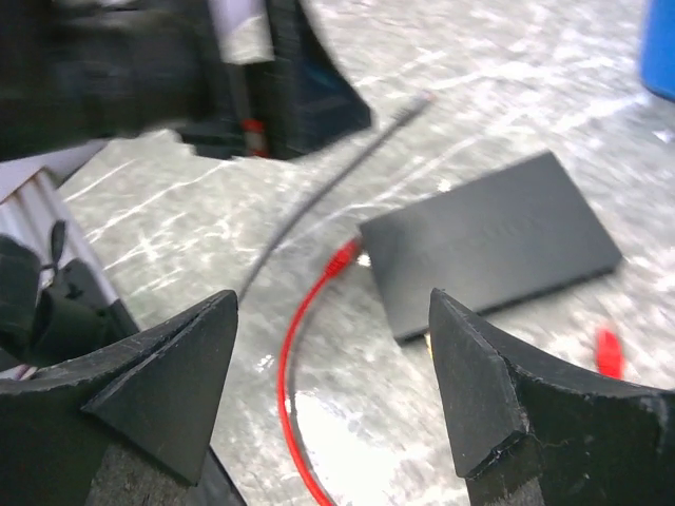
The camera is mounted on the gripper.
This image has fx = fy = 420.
Query: What's the distance to point (545, 298) from the camera position? Use centimetres. Round it.
Result: 29 cm.
Query: What's the length of the vector from point (251, 331) to point (477, 217)? Use centimetres. Round it.
Result: 20 cm.
Query: Depth difference? point (316, 326) vs. point (52, 375). Use centimetres. Round it.
Result: 26 cm.
Query: How far away from the viewer does point (251, 331) sit? Use centimetres. Round it.
Result: 35 cm.
Query: i need the depth for point (248, 123)
Use centimetres. Round it.
Result: 22 cm.
Query: depth from camera for point (389, 244)
Use centimetres. Round it.
Result: 32 cm.
